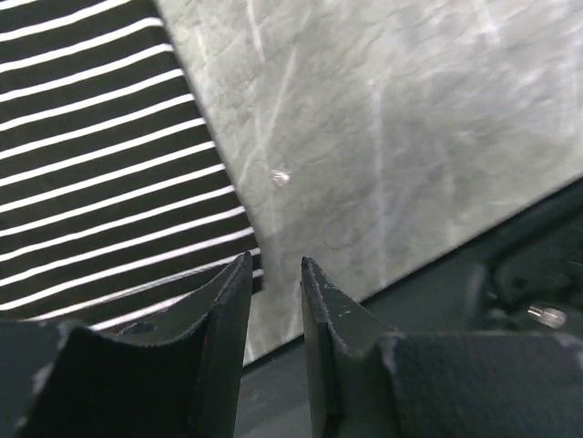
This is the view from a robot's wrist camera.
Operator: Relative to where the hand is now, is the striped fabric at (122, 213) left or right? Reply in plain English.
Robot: left
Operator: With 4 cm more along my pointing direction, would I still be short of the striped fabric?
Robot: No
